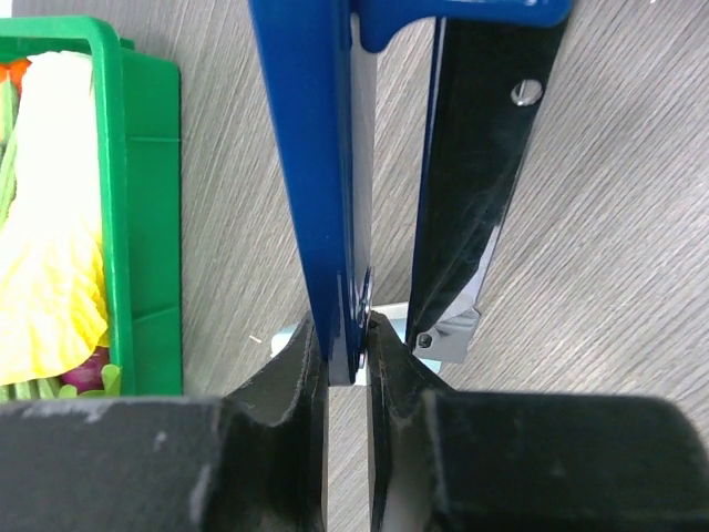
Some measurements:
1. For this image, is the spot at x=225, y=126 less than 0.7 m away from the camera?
yes
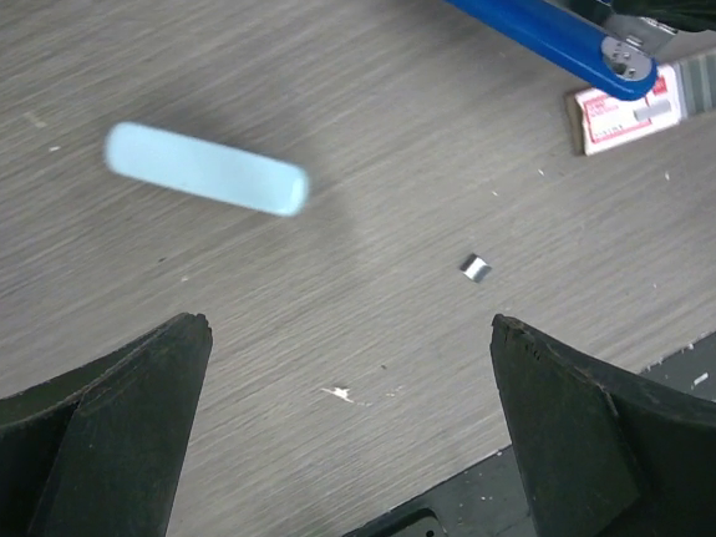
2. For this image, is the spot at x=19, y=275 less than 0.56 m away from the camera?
yes
